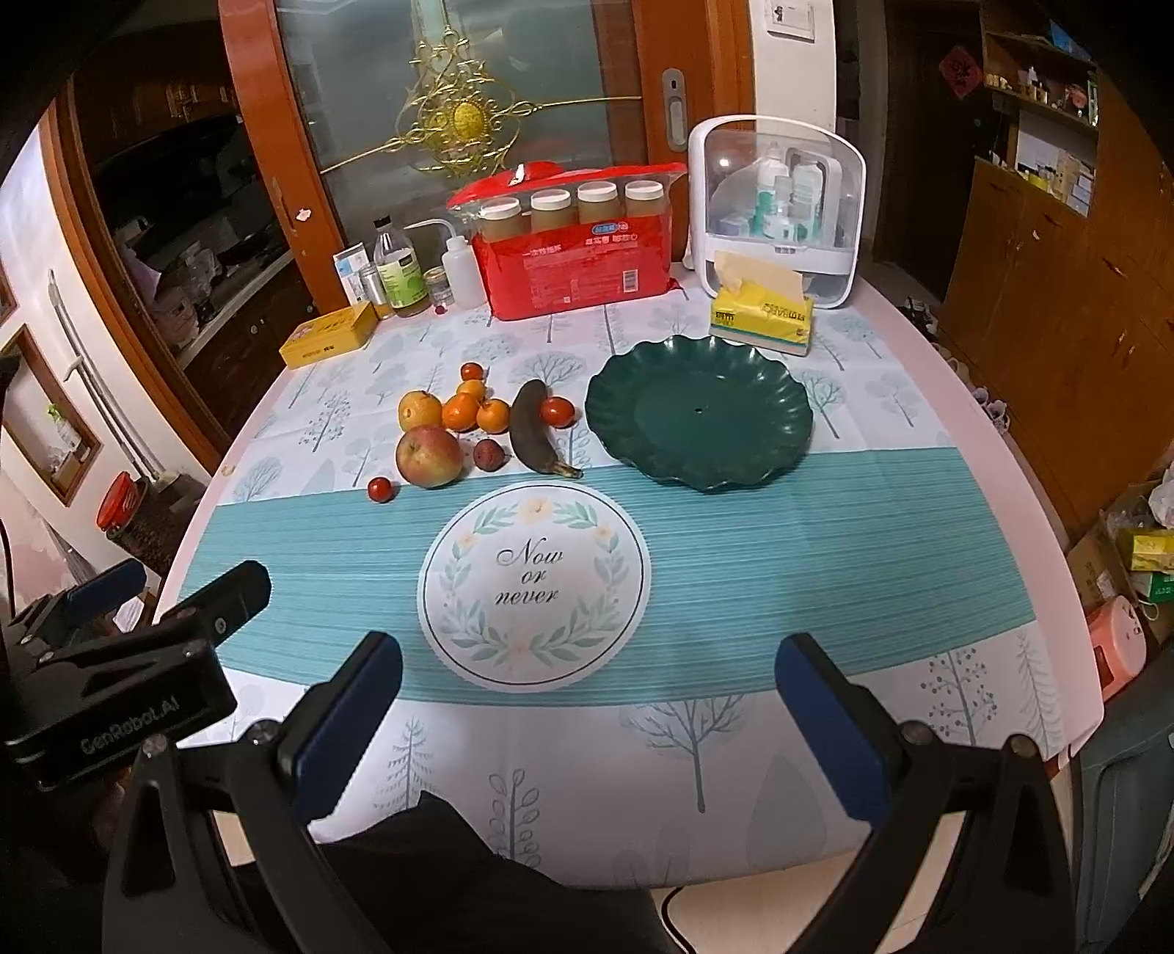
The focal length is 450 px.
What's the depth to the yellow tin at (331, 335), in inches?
25.9in.
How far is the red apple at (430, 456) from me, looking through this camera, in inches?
16.2in.
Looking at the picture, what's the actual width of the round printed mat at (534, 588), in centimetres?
20.7cm.
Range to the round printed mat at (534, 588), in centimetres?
36.8cm.
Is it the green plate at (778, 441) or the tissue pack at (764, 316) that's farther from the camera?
The tissue pack.
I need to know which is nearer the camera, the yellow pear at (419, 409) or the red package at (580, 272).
The yellow pear.
